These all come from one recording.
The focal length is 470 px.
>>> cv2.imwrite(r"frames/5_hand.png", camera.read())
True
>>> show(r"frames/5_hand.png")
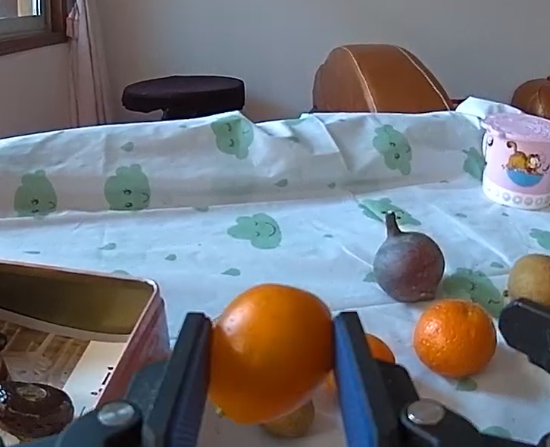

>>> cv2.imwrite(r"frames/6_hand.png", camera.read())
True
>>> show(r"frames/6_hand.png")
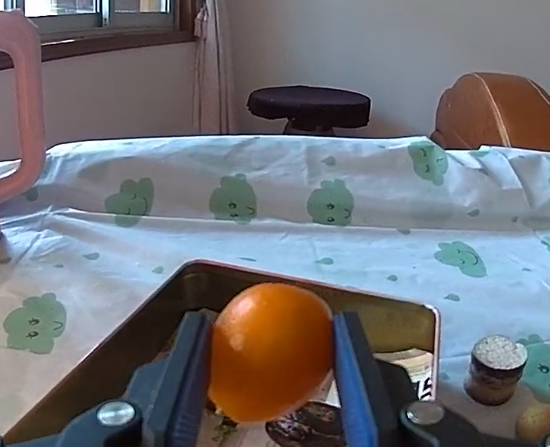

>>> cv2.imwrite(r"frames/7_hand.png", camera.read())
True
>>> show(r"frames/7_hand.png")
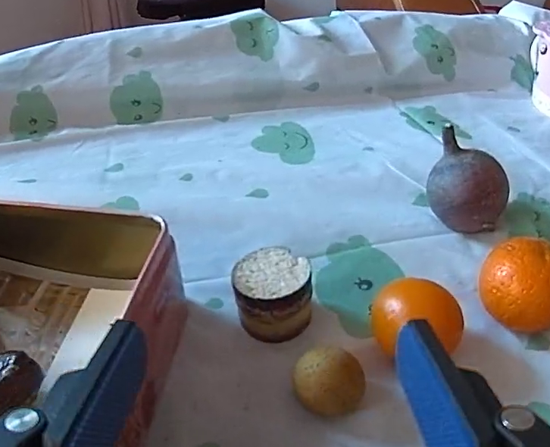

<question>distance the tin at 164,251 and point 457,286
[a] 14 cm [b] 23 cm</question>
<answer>a</answer>
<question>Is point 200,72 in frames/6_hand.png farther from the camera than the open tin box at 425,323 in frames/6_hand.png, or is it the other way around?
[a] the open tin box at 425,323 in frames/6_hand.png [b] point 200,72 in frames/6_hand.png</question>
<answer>b</answer>
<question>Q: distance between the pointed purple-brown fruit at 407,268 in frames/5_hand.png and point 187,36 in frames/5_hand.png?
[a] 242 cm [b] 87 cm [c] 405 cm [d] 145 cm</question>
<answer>a</answer>
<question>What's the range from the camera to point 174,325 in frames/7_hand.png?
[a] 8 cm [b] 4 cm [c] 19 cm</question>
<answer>c</answer>
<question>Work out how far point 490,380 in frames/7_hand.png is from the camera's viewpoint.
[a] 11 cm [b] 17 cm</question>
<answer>b</answer>
